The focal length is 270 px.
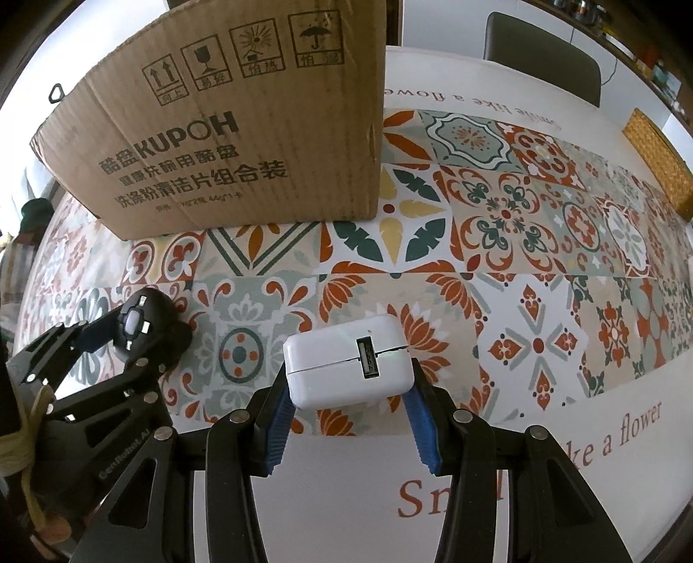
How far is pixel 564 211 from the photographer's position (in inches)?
6.80

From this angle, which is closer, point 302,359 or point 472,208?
point 302,359

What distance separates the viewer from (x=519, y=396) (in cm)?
12.6

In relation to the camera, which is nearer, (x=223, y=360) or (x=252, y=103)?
(x=252, y=103)

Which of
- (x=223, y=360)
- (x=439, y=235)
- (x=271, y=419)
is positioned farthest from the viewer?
(x=439, y=235)

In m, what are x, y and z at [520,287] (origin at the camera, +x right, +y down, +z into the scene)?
(0.112, -0.007, 0.150)

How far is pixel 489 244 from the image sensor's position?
6.37 inches

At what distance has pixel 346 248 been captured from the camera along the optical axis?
0.165 m

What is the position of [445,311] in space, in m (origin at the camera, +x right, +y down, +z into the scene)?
(0.055, 0.008, 0.147)

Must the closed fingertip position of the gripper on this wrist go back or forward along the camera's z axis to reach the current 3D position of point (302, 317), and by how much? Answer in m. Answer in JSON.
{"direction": "forward", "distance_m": 0.021}

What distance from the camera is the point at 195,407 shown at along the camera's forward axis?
0.436ft

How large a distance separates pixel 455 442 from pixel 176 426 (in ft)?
0.521

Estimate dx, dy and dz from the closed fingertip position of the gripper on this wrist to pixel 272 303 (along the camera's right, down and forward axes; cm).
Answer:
(-4.8, -3.3, 2.5)

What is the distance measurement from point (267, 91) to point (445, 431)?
0.137 meters

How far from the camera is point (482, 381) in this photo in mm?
132

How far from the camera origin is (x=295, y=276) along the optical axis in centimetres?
16.0

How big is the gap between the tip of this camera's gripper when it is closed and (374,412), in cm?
2.6

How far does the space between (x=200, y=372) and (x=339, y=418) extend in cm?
8.8

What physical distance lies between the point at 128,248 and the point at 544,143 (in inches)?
17.87

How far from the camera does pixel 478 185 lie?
0.183 meters

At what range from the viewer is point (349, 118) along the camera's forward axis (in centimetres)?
9.4

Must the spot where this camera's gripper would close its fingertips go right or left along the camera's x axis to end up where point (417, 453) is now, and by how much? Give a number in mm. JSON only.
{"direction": "right", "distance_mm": 34}

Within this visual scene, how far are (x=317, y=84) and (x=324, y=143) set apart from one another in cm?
3.2

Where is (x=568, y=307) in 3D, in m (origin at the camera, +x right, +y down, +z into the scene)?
(0.153, 0.007, 0.142)

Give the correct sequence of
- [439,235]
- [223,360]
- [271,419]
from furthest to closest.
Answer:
[439,235], [223,360], [271,419]

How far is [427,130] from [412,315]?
0.185m

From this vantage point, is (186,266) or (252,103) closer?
(252,103)
